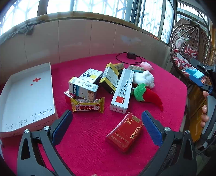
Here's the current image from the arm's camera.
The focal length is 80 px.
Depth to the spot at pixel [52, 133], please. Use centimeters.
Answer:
About 6.0 centimeters.
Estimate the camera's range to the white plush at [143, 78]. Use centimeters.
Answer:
About 27.4 centimeters.
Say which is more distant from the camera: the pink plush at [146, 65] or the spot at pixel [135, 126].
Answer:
The pink plush at [146, 65].
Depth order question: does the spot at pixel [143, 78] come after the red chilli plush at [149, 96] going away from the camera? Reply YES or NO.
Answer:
YES.
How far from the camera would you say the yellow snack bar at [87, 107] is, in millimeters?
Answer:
About 193 millimeters.
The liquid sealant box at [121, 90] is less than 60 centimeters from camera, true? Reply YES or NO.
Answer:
YES.
